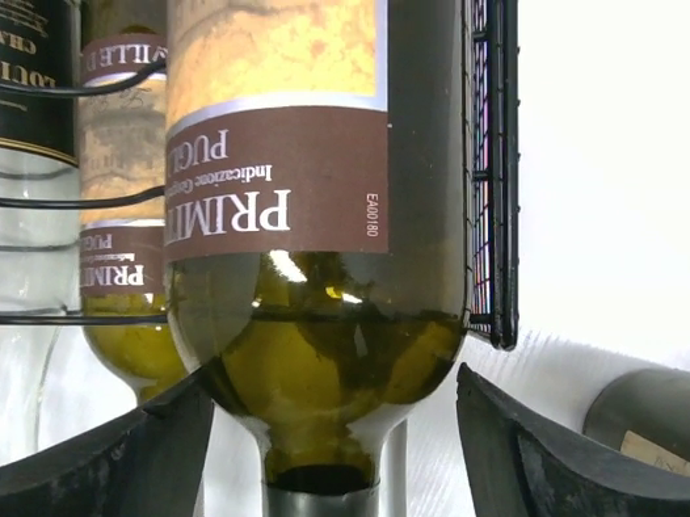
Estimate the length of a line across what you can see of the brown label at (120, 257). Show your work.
Actual size ≈ 2.6 cm
Edges: (120, 224), (122, 293)
Size in pixels = sqrt((122 - 120)^2 + (293 - 224)^2) = 69 px
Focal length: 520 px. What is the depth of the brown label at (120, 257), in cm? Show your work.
Depth = focal length * actual size / size in pixels = 520 * 2.6 / 69 = 19.6 cm
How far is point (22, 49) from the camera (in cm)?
21.8
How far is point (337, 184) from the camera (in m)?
0.093
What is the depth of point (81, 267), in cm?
20.9
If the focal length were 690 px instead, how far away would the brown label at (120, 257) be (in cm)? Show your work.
Depth = focal length * actual size / size in pixels = 690 * 2.6 / 69 = 26.0 cm
